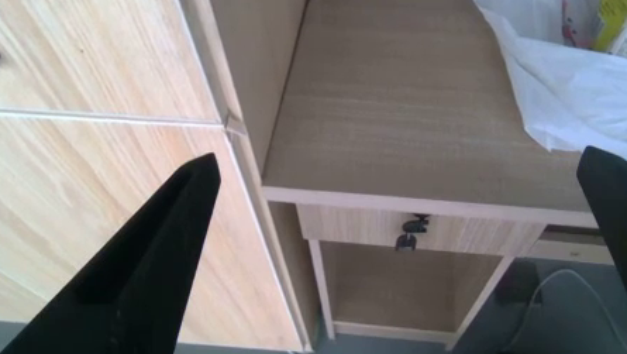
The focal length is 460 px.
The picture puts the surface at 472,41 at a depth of 61.3 cm.
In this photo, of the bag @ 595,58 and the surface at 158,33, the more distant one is the bag @ 595,58.
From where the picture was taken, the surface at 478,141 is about 51.6 cm away.
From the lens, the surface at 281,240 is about 61.3 cm away.
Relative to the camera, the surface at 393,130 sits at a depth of 53.2 cm.
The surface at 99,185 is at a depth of 51.3 cm.
